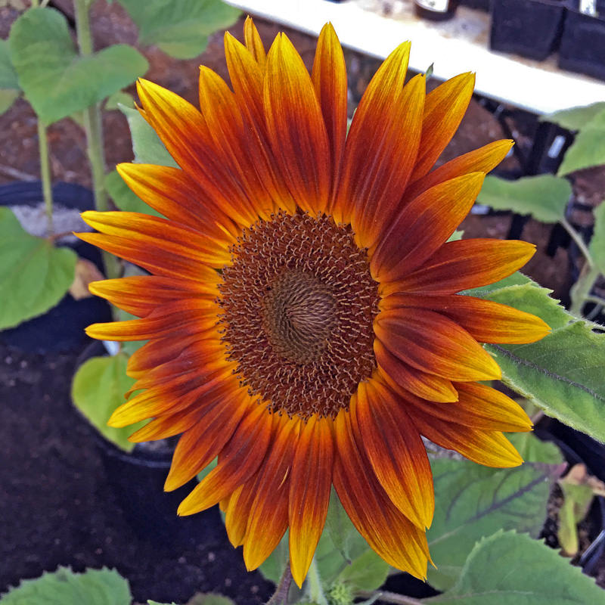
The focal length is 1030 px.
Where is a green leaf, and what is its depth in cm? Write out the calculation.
Location: (65, 66)
Endpoints: (9, 43), (125, 85)
Span in the image = sqrt((125 - 9)^2 + (85 - 43)^2) = 123 px
Real span: about 5.2 cm
Distance from the camera = focal length * real span / span in the image = 1030 * 5.2 / 123 = 43.5 cm
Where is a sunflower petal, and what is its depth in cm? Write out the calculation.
Location: (297, 126)
Endpoints: (277, 35), (315, 211)
Span in the image = sqrt((315 - 277)^2 + (211 - 35)^2) = 180 px
Real span: about 5.1 cm
Distance from the camera = focal length * real span / span in the image = 1030 * 5.1 / 180 = 29.2 cm
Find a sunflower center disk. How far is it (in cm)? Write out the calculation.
Location: (300, 313)
Endpoints: (290, 216), (311, 414)
Span in the image = sqrt((311 - 290)^2 + (414 - 216)^2) = 199 px
Real span: about 6.5 cm
Distance from the camera = focal length * real span / span in the image = 1030 * 6.5 / 199 = 33.6 cm
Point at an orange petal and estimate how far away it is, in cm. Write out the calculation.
Location: (381, 148)
Endpoints: (360, 245), (407, 42)
Span in the image = sqrt((407 - 360)^2 + (245 - 42)^2) = 208 px
Real span: about 5.7 cm
Distance from the camera = focal length * real span / span in the image = 1030 * 5.7 / 208 = 28.2 cm
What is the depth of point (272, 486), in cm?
30.5
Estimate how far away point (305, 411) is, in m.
0.33
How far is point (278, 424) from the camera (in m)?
0.33
